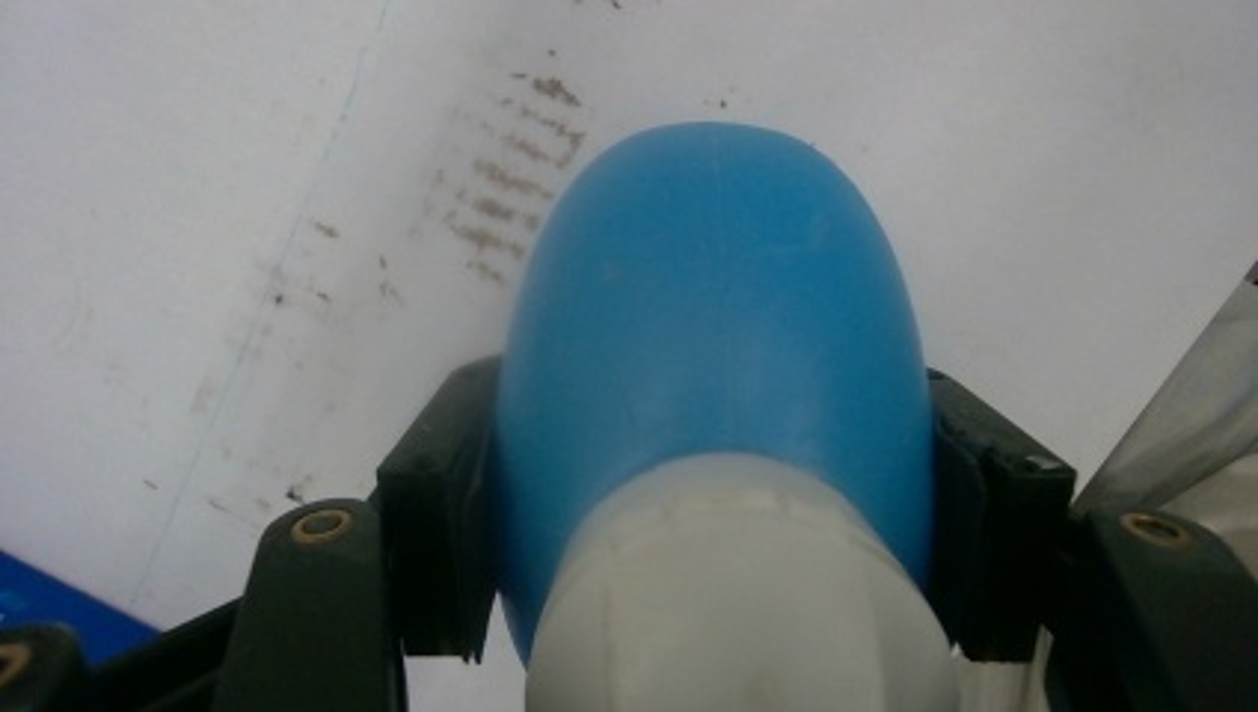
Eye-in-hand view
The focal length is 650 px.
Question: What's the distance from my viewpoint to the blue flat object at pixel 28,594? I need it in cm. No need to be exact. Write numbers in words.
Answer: twenty-five centimetres

